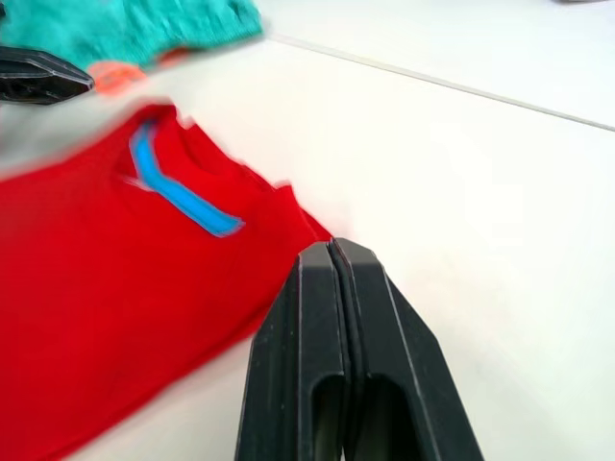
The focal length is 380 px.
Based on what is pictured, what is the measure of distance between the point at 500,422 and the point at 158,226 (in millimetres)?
152

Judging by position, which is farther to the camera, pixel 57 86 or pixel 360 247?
pixel 57 86

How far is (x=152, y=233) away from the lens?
0.566ft

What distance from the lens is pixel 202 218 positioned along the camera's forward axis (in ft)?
0.568

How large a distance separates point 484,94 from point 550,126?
5.1 cm

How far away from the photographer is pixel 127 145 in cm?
21.8

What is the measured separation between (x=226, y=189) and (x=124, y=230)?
0.051 m

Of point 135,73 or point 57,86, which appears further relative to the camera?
point 135,73

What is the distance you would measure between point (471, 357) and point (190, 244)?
11.7 cm

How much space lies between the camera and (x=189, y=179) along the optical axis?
0.192 m

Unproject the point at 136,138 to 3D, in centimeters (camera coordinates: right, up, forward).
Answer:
(-10.0, 5.3, 22.1)

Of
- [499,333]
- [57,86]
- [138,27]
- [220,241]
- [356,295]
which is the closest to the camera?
[356,295]

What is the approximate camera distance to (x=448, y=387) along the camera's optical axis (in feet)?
0.184

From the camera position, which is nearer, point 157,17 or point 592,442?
point 592,442

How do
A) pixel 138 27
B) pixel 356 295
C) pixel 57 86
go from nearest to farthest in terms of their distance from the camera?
pixel 356 295 → pixel 57 86 → pixel 138 27

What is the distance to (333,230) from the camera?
0.159m

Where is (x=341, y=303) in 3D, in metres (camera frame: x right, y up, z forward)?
(0.006, -0.013, 0.067)

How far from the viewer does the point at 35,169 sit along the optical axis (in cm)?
21.7

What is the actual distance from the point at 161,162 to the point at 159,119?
4.4 cm

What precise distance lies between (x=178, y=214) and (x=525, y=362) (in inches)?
5.86

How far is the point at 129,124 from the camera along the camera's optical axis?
231 millimetres

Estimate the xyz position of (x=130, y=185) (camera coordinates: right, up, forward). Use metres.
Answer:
(-0.093, 0.022, 0.196)

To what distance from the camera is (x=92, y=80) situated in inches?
9.22
